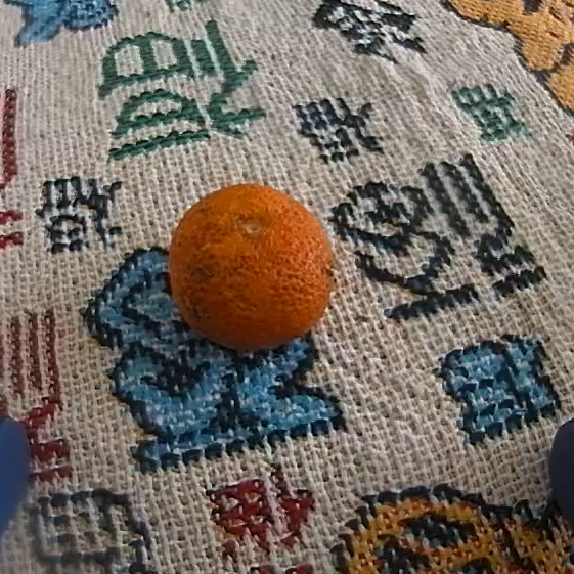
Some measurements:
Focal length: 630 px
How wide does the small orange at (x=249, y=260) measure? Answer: 29 millimetres
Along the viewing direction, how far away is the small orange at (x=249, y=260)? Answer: 110 millimetres
